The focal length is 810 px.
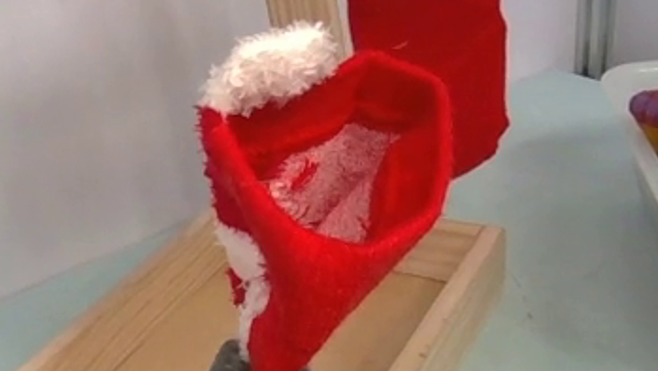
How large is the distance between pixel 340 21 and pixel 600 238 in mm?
279

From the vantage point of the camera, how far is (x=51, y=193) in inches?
26.20

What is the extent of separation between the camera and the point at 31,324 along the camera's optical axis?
2.074 ft

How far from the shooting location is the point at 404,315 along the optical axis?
58.4cm

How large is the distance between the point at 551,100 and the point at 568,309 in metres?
0.377

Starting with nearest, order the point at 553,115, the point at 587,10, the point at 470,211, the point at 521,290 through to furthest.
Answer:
1. the point at 521,290
2. the point at 470,211
3. the point at 553,115
4. the point at 587,10

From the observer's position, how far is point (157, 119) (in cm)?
70.1

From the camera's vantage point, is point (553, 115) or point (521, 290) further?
point (553, 115)

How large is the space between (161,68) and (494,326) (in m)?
0.346

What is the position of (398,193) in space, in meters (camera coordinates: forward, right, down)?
(0.135, 0.011, 0.002)

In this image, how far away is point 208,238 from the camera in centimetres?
65.0

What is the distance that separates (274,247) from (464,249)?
496 mm

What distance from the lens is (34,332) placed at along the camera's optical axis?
0.621 m

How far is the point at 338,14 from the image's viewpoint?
0.550m

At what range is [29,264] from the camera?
674 millimetres

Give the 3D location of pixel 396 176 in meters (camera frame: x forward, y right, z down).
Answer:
(0.139, 0.011, -0.001)

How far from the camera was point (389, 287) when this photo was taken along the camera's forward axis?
618 millimetres

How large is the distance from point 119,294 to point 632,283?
0.372m

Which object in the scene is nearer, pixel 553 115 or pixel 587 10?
pixel 553 115

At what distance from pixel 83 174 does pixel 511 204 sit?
0.370 m

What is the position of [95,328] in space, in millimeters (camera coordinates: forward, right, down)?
(545, -162, 99)

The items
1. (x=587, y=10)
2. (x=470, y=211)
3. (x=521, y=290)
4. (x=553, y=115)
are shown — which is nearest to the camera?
(x=521, y=290)

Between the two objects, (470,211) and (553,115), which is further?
(553,115)
